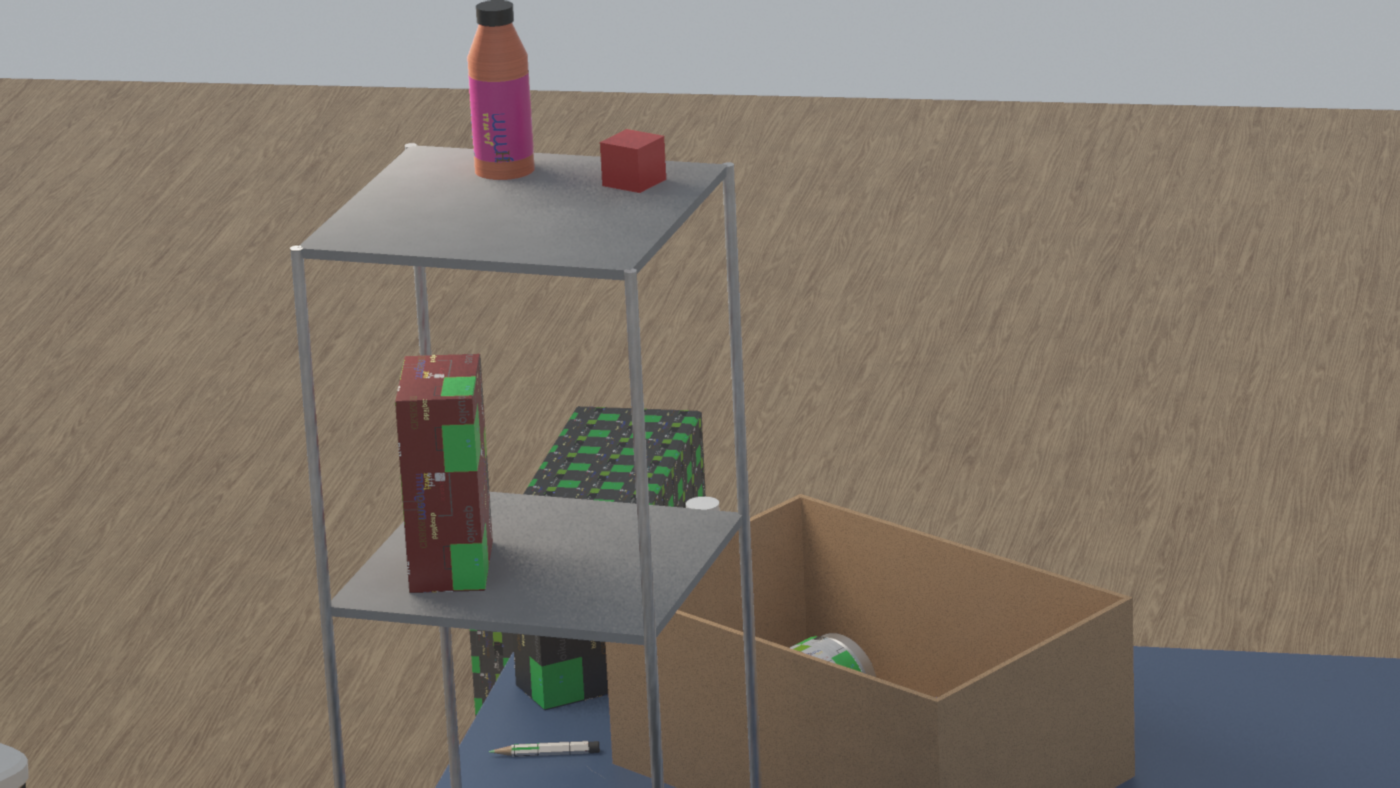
lens-to-bottle at (500, 95) distance ... 380 cm
the pencil at (549, 749)–the block at (633, 160) distance ... 69 cm
3D dist the bottle at (500, 95) to pixel (419, 444) ... 28 cm
depth reading for the pencil at (549, 749) ... 425 cm
pixel (563, 241) range from camera ... 369 cm
sensor-to-box at (444, 473) distance ... 379 cm
